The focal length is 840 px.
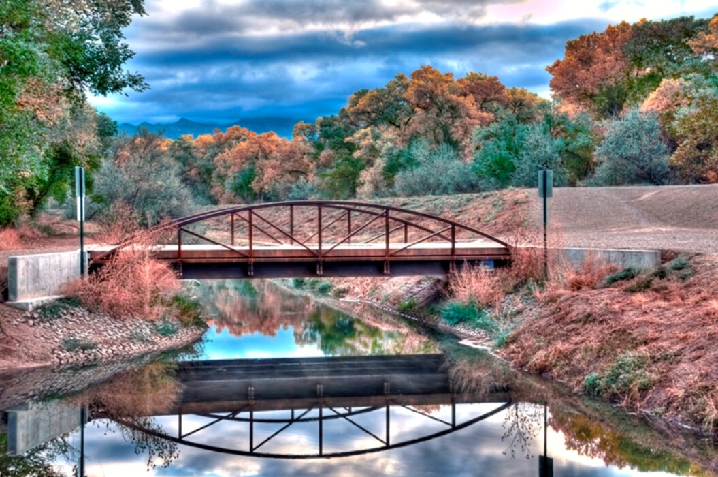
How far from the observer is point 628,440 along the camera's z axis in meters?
11.4

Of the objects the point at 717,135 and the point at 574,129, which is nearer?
the point at 717,135

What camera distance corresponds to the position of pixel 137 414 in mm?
13219

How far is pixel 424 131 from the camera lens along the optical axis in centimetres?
5275

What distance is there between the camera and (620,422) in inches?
480

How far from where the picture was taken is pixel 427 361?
17.7m

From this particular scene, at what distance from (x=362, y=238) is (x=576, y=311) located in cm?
2111

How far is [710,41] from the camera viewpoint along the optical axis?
41.0 m

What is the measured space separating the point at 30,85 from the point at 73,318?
6285 millimetres

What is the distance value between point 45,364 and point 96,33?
12212 mm

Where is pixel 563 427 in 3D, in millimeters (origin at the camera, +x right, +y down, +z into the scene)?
(2968, 2746, 12211)

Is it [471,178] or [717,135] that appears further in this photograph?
[471,178]

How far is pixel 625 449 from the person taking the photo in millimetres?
11016

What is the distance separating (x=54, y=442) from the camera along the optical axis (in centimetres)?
1151

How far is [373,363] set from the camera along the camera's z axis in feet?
59.2

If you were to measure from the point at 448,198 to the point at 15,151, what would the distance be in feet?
87.9

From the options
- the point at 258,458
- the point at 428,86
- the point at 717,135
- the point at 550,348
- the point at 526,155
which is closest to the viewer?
the point at 258,458

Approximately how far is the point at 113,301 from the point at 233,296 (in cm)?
1354

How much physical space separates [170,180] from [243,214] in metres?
19.4

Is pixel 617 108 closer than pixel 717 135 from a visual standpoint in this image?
No

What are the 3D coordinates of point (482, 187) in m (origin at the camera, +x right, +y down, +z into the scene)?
(6.51, -2.67, 44.16)

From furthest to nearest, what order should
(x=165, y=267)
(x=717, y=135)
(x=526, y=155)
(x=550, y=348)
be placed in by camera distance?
(x=526, y=155), (x=717, y=135), (x=165, y=267), (x=550, y=348)

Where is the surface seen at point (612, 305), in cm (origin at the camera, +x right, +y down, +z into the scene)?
(485, 128, 1608)
